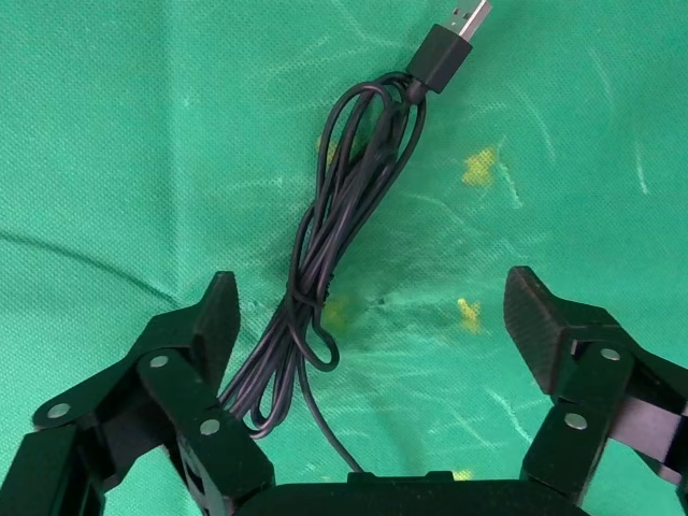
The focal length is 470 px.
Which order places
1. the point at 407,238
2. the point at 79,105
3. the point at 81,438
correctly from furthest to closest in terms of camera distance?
the point at 407,238 > the point at 79,105 > the point at 81,438

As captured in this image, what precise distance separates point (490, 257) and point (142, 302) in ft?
0.451

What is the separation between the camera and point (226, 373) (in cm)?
18.3

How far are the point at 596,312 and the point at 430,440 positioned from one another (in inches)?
4.35

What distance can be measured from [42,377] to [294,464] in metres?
0.104

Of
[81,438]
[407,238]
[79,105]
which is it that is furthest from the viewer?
[407,238]

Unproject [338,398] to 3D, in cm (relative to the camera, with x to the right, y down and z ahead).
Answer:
(-0.2, 5.8, 19.5)

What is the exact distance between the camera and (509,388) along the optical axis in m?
0.208

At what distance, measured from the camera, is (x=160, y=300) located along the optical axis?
17.3cm

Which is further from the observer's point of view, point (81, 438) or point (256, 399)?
point (256, 399)

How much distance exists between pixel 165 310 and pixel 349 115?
0.099 m

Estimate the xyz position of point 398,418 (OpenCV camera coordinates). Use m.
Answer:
(0.023, 0.069, 0.202)

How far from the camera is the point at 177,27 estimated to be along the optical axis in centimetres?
15.5

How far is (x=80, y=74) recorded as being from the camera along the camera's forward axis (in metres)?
0.153

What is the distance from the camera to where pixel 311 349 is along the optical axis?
0.176 meters

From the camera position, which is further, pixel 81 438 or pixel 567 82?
pixel 567 82

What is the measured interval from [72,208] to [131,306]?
0.132 feet

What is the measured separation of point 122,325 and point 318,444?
0.307 feet

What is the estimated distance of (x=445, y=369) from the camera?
0.658ft

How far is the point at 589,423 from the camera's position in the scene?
8.4 cm

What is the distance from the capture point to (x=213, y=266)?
0.174 m

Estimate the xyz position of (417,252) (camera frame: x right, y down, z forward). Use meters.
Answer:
(0.029, -0.002, 0.187)
